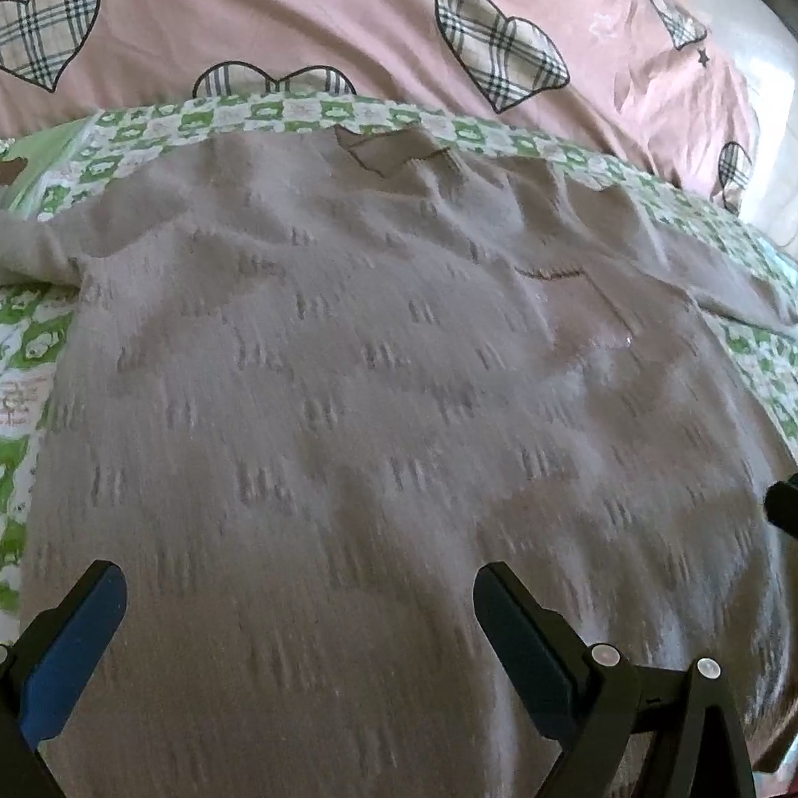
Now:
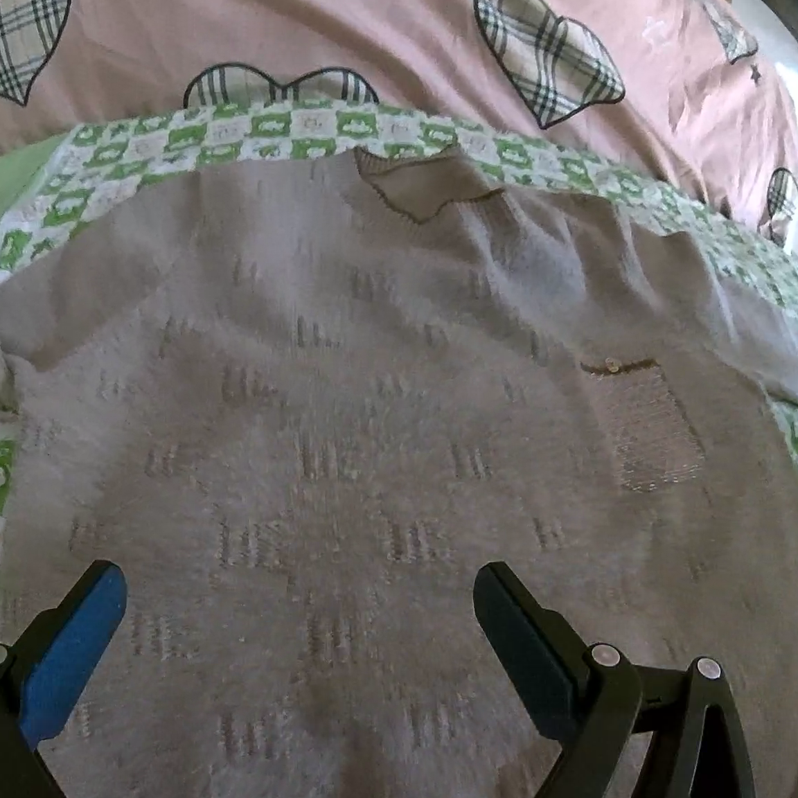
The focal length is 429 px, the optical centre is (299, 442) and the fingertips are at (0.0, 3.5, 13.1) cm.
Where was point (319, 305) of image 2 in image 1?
[307, 221]
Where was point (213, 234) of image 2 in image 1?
[226, 178]
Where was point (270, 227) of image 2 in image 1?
[270, 174]
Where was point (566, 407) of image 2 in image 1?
[501, 288]
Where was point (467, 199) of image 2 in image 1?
[422, 157]
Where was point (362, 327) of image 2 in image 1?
[339, 234]
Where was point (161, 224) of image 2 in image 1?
[184, 172]
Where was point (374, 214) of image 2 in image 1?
[349, 169]
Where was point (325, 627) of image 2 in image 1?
[318, 404]
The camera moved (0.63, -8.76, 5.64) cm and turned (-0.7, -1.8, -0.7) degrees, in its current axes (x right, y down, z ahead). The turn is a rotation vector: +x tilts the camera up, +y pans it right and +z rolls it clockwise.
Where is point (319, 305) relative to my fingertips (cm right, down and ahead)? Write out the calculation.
In image 1: (307, 221)
Lens distortion: too large to triangulate
Depth by eye ≈ 21.5 cm
Right of the camera ≈ 1.0 cm
Down from the camera ≈ -7.1 cm
From the fingertips = (right, down, depth) - fingertips = (1.0, -7.1, 21.5) - (0.0, 3.5, 13.1) = (1.0, -10.6, 8.4) cm
Would the fingertips close on that exact spot? no
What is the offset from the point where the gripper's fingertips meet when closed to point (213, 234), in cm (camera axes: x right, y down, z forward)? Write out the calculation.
In image 1: (226, 178)
Lens distortion: too large to triangulate
Depth by eye ≈ 23.1 cm
Right of the camera ≈ -5.1 cm
Down from the camera ≈ -12.4 cm
From the fingertips = (right, down, depth) - fingertips = (-5.1, -12.4, 23.1) - (0.0, 3.5, 13.1) = (-5.1, -15.9, 10.0) cm
Would the fingertips close on that exact spot? no
